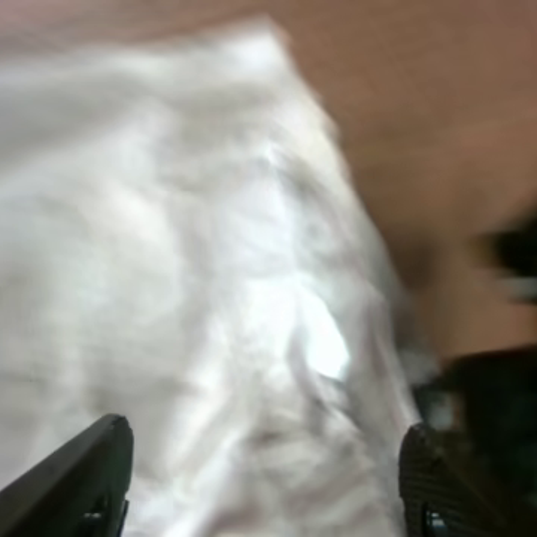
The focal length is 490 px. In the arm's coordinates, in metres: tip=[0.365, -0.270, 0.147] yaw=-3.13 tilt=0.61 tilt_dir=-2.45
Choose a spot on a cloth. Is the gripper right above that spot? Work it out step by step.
Cloth: pixel (87, 251)
Where the gripper would land: (112, 314)
Error right in the image ~ -0.011 m
Error up in the image ~ 0.030 m
Image right, in the arm's axes = (cos(yaw), sin(yaw)) = (cos(-3.13), sin(-3.13)) = (-1.000, -0.012)
Image up, in the arm's axes = (-sin(yaw), cos(yaw)) = (0.012, -1.000)
Move = error right * image right + error up * image up = -0.011 * (-1.000, -0.012) + 0.030 * (0.012, -1.000) = (0.011, -0.030) m
New position = tip + move = (0.365, -0.270) + (0.011, -0.030) = (0.376, -0.300) m
Distance to move = sqrt(0.011**2 + (-0.030)**2) = 0.032 m
Lined up (within 0.02 m)? 0.032 >= 0.02, so no
